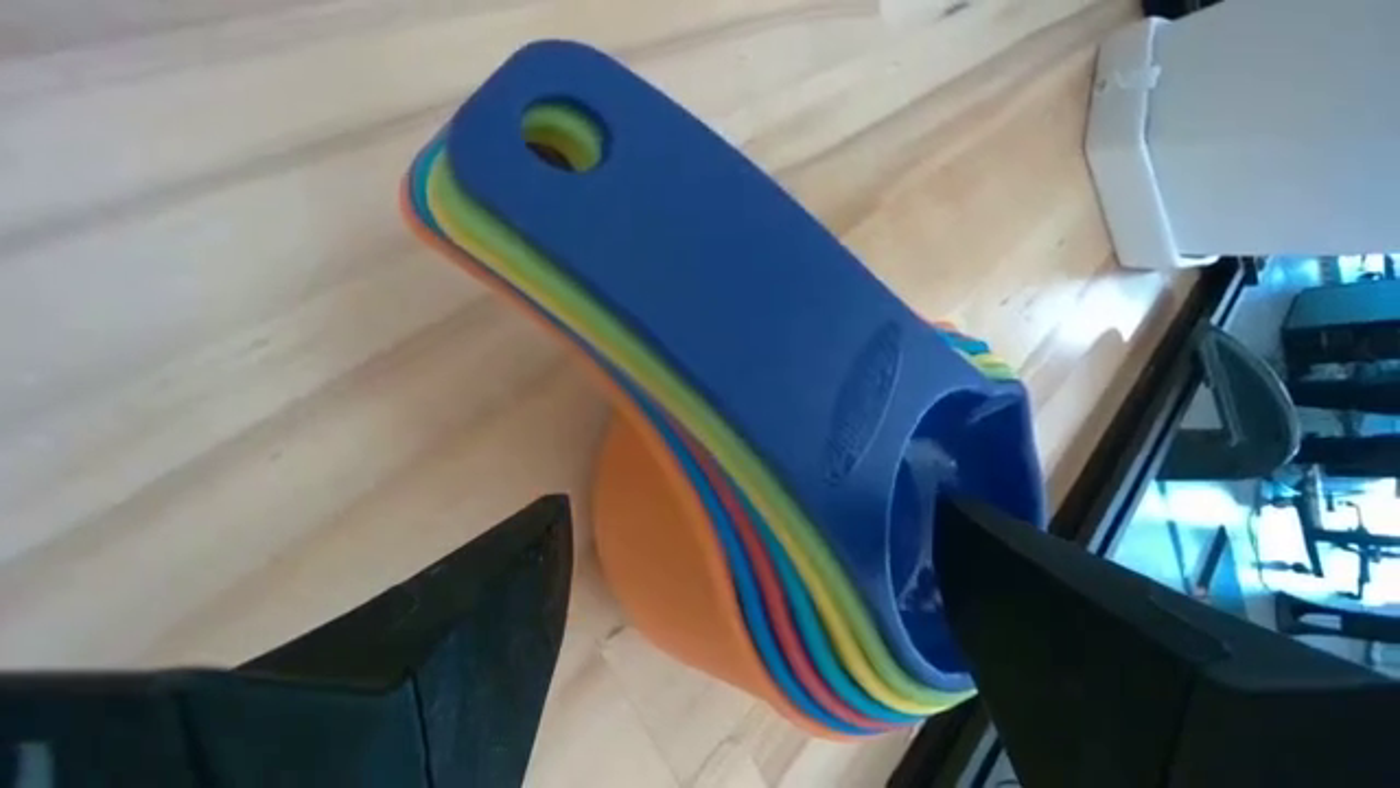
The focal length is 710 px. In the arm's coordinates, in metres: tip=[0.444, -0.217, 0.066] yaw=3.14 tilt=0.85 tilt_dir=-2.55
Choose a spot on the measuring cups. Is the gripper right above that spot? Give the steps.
Measuring cups: at (744, 438)
Where the gripper would land: (758, 515)
Error right in the picture ≈ -0.014 m
Error up in the picture ≈ 0.012 m
Picture right, in the arm's axes = (cos(yaw), sin(yaw)) = (cos(3.14), sin(3.14)) = (-1.000, 0.002)
Picture up, in the arm's axes = (-sin(yaw), cos(yaw)) = (-0.002, -1.000)
Move = error right × picture right + error up × picture up = -0.014 × (-1.000, 0.002) + 0.012 × (-0.002, -1.000) = (0.014, -0.012) m
New position = tip + move = (0.444, -0.217) + (0.014, -0.012) = (0.458, -0.229) m
Distance to move = √(0.014² + (-0.012)²) = 0.018 m
Lined up (within 0.02 m)? 0.018 < 0.02, so yes
